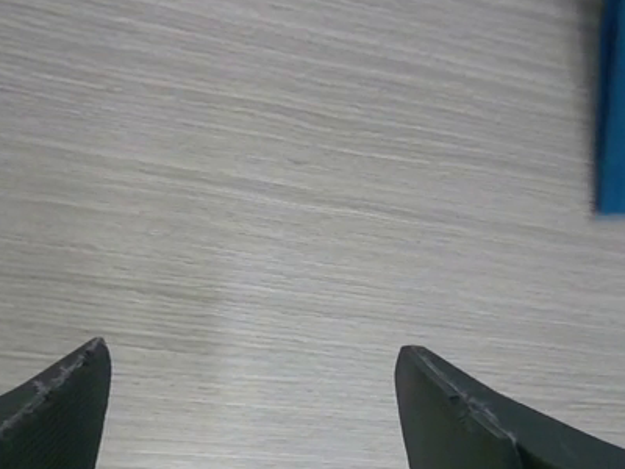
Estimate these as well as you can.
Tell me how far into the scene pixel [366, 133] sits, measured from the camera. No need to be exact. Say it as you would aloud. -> Fifteen inches.
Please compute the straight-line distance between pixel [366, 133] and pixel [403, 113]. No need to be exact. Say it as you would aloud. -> One inch.
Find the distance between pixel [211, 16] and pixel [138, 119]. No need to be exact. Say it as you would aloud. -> Three inches.
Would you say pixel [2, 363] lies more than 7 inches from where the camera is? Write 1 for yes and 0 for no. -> 1
